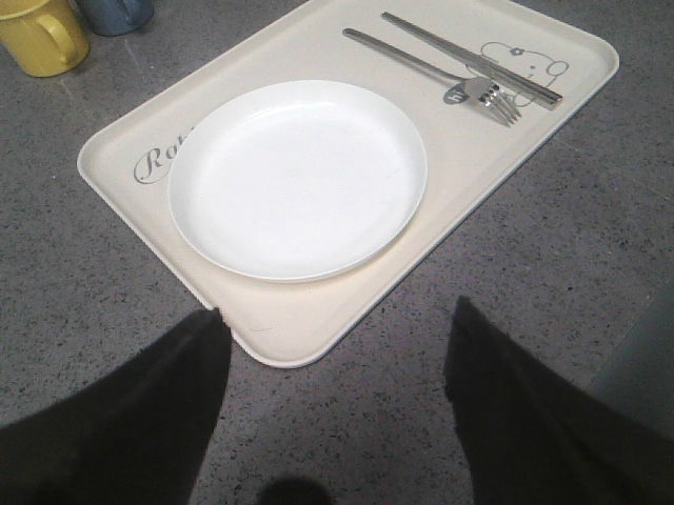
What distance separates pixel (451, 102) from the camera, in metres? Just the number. 0.418
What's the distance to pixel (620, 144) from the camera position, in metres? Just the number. 0.377
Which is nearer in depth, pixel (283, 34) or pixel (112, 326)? pixel (112, 326)
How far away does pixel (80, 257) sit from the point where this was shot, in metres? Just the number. 0.365
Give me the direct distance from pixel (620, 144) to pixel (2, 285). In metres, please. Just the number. 0.447
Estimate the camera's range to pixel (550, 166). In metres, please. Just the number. 0.372
